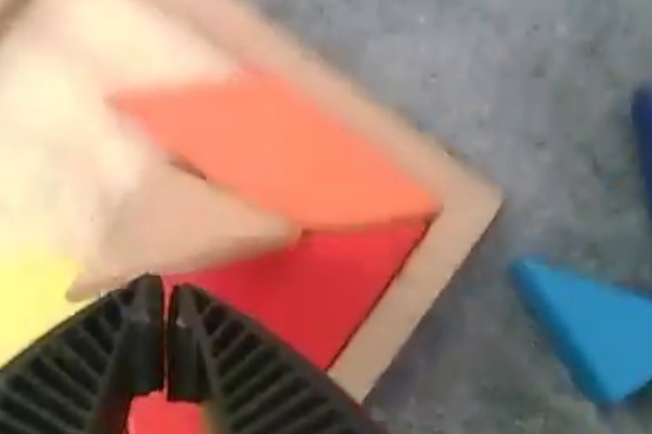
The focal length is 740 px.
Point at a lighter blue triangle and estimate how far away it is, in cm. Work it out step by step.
Position in the image: (619, 340)
Edge pixels: (580, 388), (621, 288)
Size in the image = sqrt((621 - 580)**2 + (388 - 288)**2) = 108 px
True size ~ 2.3 cm
Depth = focal length * true size / size in the image = 740 * 2.3 / 108 = 15.8 cm
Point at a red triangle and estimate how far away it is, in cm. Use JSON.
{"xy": [314, 289], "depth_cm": 15.7}
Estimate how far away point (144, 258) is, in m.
0.16
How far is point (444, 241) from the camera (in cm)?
15.9
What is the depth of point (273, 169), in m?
0.16
